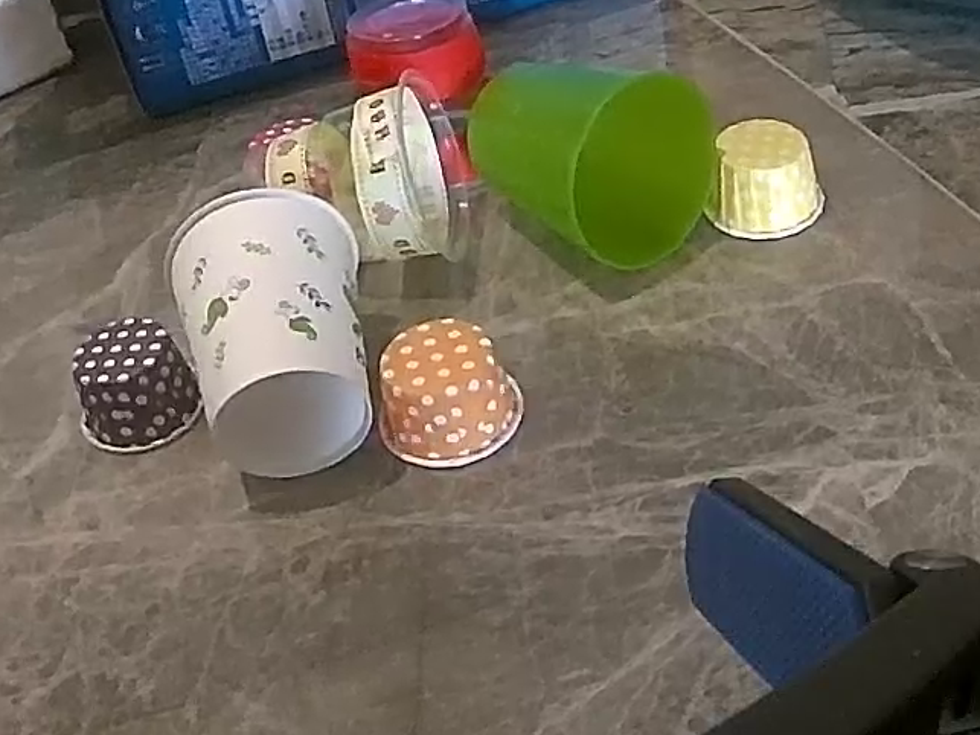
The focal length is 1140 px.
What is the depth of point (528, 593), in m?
0.315
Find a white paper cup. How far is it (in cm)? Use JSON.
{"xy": [261, 270], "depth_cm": 37.5}
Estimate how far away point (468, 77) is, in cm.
47.9
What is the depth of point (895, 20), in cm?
52.6
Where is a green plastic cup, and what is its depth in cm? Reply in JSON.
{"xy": [599, 154], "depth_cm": 40.6}
